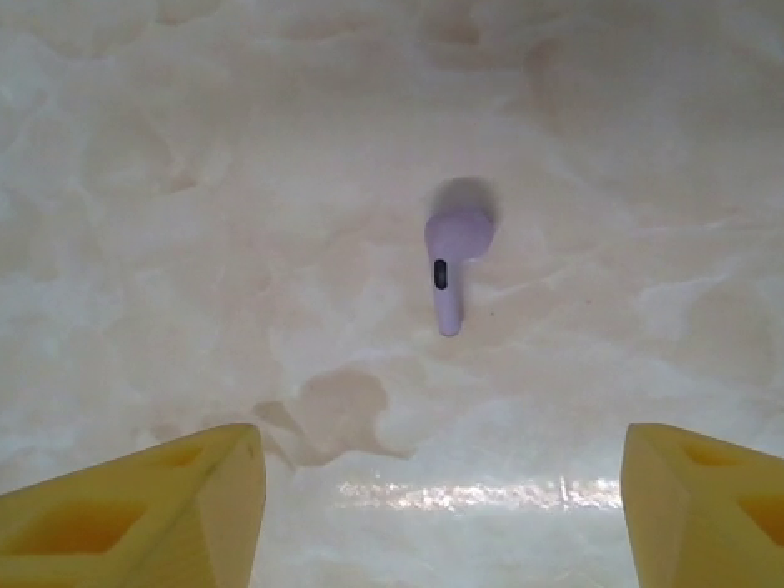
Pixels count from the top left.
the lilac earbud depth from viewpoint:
15.5 cm
